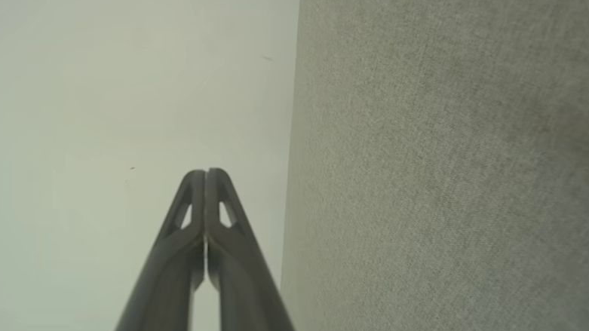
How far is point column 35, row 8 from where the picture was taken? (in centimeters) 41.3 cm, roughly.
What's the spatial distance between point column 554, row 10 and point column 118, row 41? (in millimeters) They're about 468 mm apart.
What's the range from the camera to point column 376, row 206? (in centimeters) 24.8 cm, roughly.
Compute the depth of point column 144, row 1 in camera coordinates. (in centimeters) Roughly 45.5 cm from the viewpoint.
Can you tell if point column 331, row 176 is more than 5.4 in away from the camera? yes
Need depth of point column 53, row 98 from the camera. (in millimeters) About 457 mm.
